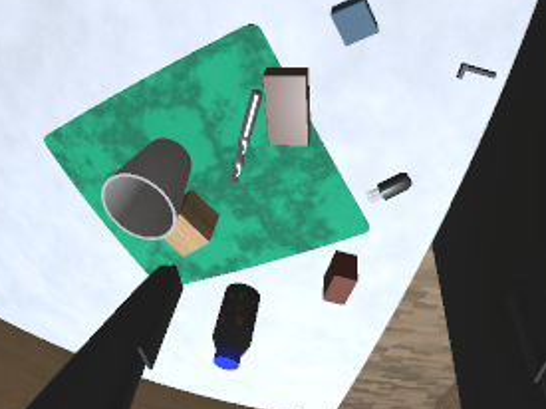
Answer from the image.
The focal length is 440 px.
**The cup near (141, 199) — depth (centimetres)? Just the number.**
44.6

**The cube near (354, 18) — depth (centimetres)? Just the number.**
31.2

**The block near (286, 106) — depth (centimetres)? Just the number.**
37.6

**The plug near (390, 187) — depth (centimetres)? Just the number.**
42.1

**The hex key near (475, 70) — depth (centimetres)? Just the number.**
34.2

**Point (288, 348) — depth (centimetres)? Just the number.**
64.5

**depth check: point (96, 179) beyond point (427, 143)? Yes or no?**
yes

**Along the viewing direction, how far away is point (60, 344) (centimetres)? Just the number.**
79.9

